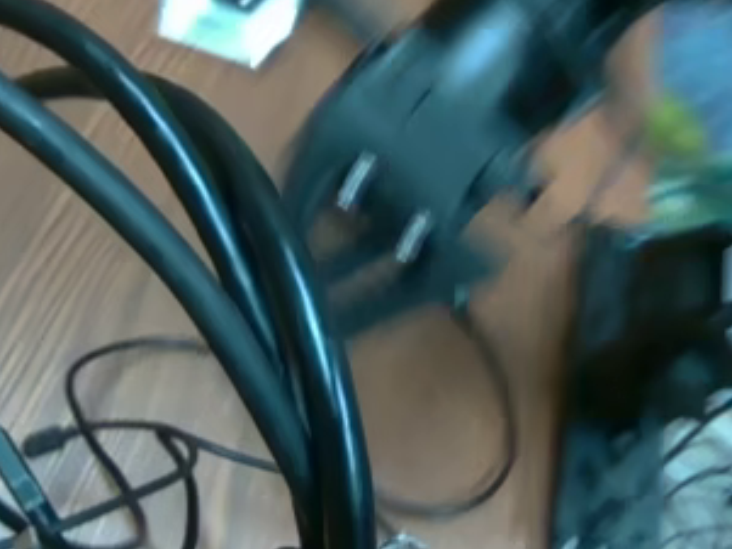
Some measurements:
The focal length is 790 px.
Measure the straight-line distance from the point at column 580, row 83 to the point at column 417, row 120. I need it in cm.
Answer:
approximately 7.4cm
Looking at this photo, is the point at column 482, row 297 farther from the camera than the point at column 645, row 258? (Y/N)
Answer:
Y
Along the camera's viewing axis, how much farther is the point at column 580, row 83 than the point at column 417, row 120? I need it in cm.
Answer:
approximately 4.3cm
